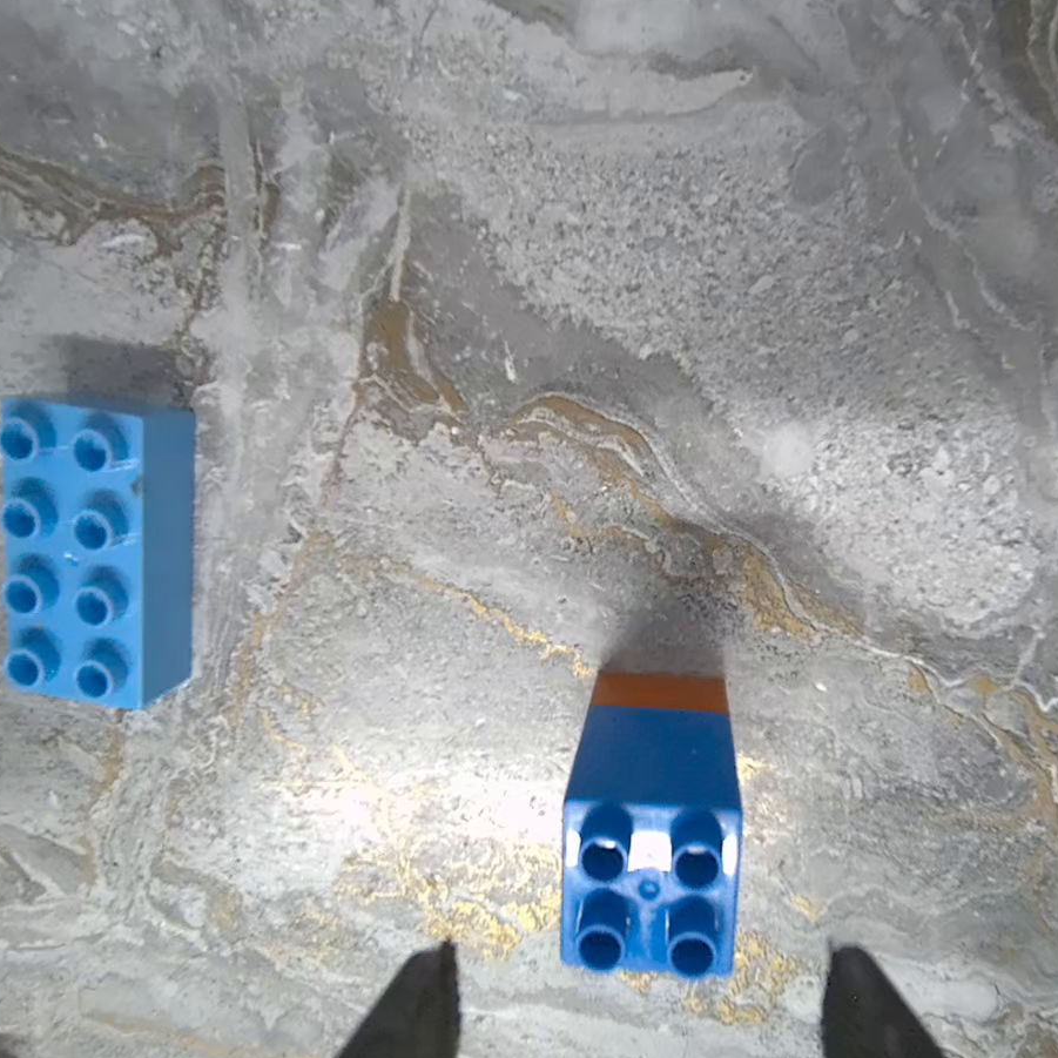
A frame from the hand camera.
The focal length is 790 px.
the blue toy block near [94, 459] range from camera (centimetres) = 17.0
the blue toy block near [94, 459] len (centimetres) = 6.3
